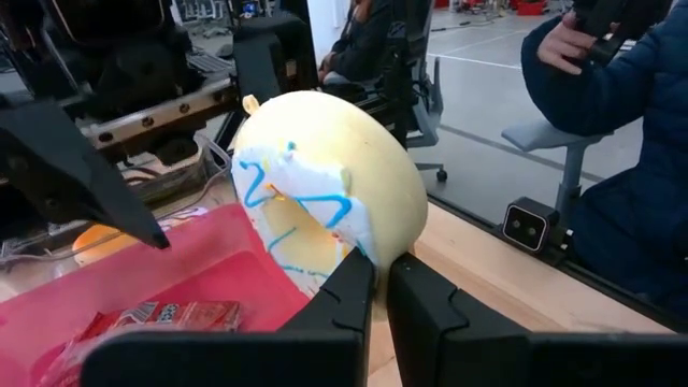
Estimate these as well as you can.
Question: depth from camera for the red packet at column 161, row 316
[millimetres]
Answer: 333

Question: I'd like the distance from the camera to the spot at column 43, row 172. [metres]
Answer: 0.145

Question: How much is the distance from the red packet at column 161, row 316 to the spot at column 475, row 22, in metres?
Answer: 6.116

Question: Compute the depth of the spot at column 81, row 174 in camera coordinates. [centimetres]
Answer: 13.1

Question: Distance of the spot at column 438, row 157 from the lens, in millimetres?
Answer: 2269

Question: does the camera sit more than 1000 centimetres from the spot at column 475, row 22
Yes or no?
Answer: No.

